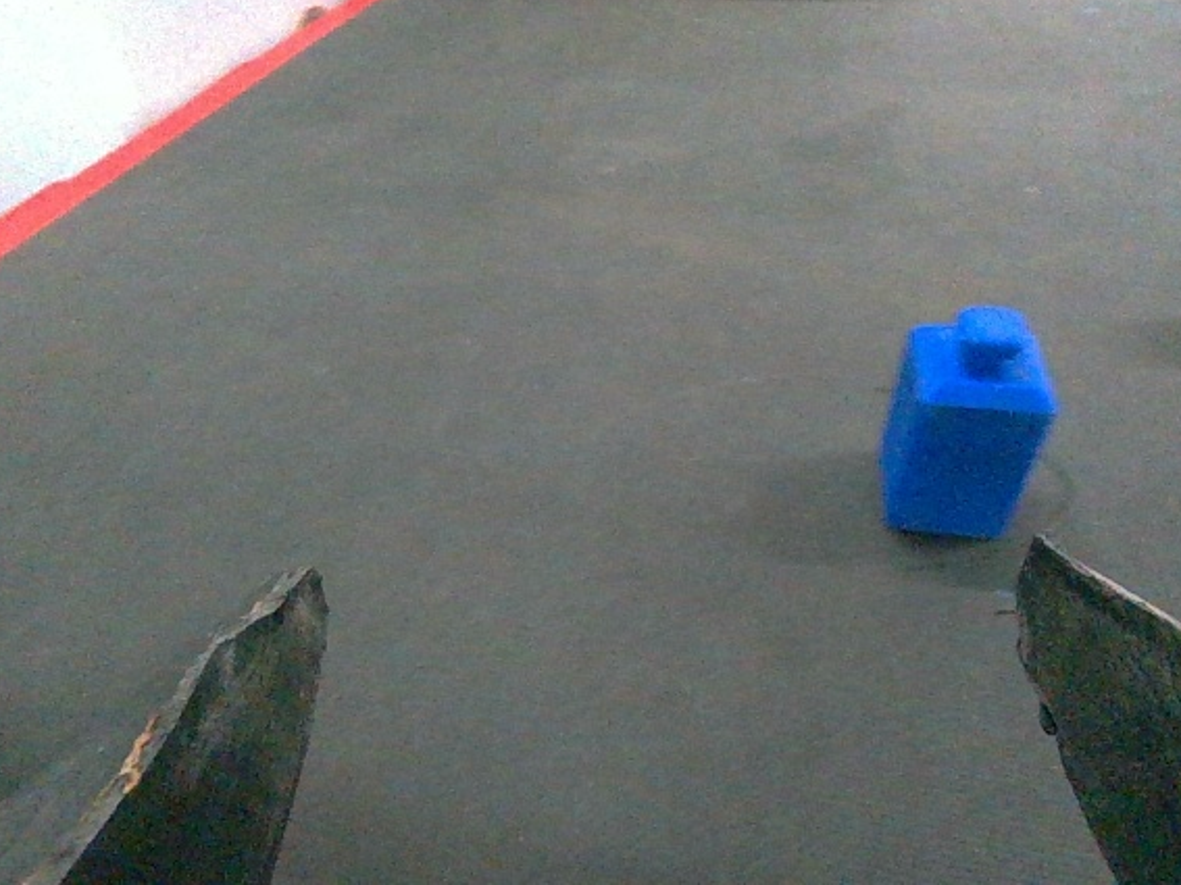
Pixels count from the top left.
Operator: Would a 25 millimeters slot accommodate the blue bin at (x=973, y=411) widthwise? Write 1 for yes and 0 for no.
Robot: 0
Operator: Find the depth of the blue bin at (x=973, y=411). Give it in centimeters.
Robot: 29.7 centimeters
